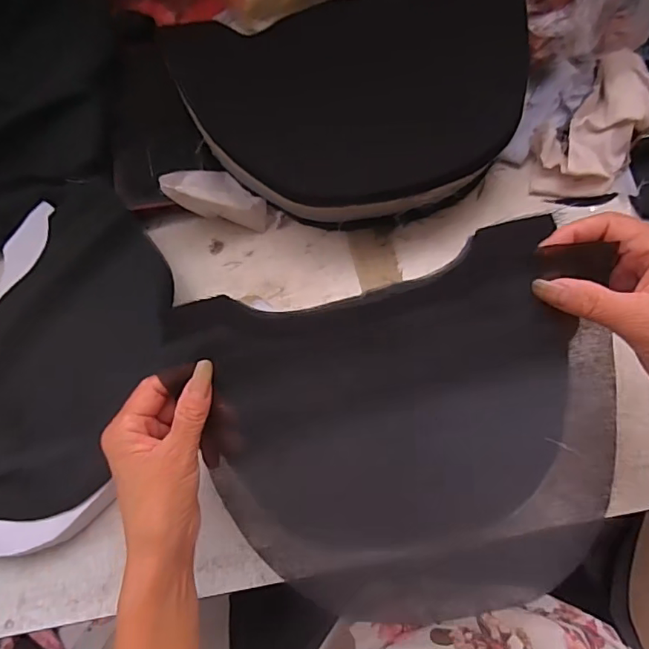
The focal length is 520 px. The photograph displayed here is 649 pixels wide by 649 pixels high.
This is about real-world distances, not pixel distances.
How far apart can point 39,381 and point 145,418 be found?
13.7cm

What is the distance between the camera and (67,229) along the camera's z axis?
45.6 cm

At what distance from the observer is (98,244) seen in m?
0.447

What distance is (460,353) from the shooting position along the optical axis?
32.1cm

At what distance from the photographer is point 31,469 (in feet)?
1.277

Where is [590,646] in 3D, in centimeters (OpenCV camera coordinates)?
(21.4, 25.9, 38.8)

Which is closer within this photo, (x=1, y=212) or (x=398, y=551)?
(x=398, y=551)

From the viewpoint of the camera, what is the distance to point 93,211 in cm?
45.8

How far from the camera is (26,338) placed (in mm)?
418

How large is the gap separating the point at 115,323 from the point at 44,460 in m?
0.117

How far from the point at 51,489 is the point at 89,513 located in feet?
0.108

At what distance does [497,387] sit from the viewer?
316mm

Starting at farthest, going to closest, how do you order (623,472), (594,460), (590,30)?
(590,30)
(623,472)
(594,460)

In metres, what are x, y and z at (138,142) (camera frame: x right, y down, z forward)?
(-0.162, -0.156, 0.475)

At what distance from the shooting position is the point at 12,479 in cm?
39.1

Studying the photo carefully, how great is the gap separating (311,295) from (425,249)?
0.343 feet

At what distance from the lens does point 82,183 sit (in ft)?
1.512

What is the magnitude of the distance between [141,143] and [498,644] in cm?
51.2

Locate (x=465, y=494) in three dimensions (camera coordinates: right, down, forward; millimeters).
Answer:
(84, 103, 299)

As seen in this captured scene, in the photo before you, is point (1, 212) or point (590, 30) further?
point (1, 212)

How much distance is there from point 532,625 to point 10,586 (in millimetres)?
418

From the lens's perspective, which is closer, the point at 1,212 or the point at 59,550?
the point at 59,550

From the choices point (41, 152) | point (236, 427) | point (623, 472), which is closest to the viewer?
point (236, 427)
